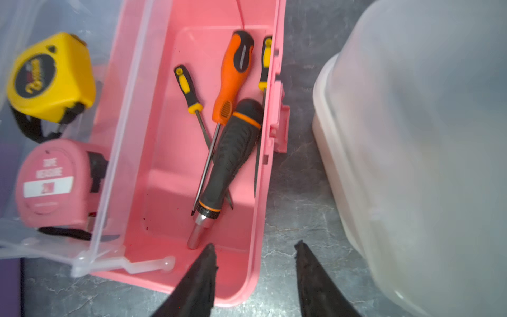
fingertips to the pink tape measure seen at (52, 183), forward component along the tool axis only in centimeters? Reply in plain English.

Approx. 3.2 centimeters.

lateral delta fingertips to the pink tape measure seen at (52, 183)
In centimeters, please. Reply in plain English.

About 13.2 centimeters left, I think.

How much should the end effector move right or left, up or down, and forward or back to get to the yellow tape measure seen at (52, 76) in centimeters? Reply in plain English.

Approximately 14.7 centimeters left, 7.8 centimeters up and 7.5 centimeters forward.

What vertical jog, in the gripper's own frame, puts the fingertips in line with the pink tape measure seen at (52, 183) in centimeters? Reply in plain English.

Around 2.1 centimeters up, I think.

